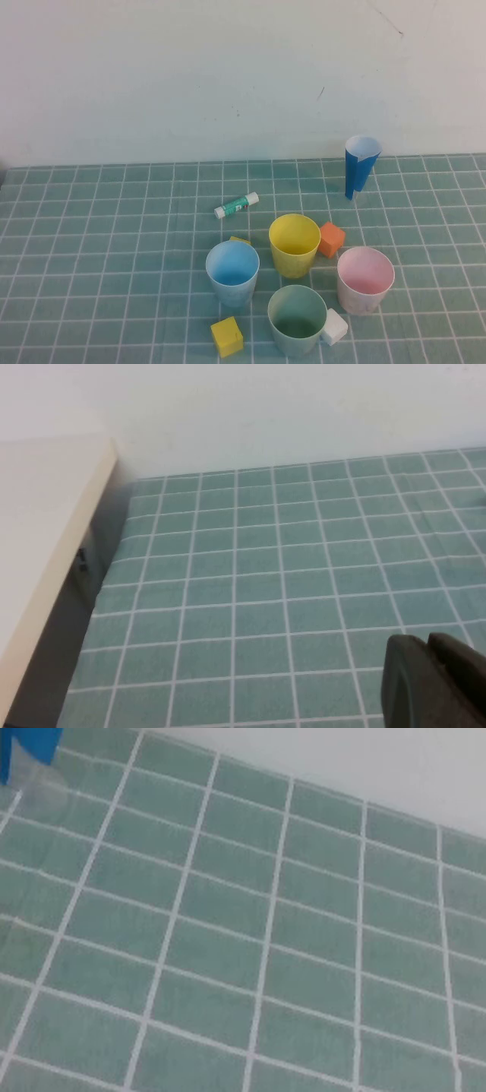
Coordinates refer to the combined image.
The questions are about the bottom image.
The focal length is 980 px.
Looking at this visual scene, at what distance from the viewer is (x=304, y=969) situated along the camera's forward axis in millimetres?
499

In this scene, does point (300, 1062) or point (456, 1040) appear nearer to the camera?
point (300, 1062)

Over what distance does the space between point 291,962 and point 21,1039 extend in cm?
15.2

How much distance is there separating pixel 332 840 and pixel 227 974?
15.4 centimetres

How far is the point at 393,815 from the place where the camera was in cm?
64.3

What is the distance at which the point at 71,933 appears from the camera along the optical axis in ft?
1.525

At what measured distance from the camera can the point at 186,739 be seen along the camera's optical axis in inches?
24.85

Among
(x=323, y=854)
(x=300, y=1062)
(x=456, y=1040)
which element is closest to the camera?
(x=300, y=1062)

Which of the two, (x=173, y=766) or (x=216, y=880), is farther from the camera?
(x=173, y=766)

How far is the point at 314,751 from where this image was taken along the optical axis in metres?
0.630

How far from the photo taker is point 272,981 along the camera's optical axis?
0.484 m

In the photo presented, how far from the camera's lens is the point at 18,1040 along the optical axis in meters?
0.405

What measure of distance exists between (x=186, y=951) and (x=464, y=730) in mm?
245

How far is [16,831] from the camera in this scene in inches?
20.04

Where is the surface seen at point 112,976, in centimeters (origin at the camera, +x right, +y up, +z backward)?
(-6.1, -3.1, -45.1)

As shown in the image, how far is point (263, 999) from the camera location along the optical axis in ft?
1.548

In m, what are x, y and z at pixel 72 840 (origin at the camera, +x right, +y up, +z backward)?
(-0.090, 0.037, -0.519)

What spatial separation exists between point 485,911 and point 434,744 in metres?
0.110

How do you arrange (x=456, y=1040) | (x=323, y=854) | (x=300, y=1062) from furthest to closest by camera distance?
1. (x=323, y=854)
2. (x=456, y=1040)
3. (x=300, y=1062)

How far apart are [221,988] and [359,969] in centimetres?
8.4

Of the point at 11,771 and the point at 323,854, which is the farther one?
the point at 323,854

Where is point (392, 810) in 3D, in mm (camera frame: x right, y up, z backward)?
(96, 64, -648)

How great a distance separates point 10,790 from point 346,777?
220 millimetres
